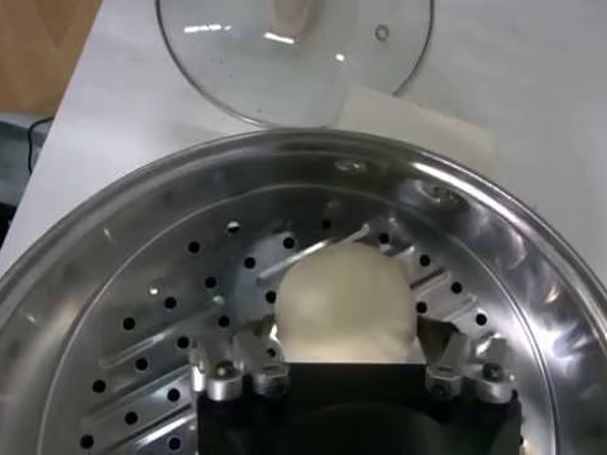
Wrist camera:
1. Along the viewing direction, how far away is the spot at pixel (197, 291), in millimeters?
234
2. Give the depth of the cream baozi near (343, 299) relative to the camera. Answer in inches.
9
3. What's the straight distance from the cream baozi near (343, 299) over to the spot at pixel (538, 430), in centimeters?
13
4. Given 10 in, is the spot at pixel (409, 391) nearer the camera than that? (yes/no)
Yes
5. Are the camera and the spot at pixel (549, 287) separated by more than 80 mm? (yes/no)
Yes
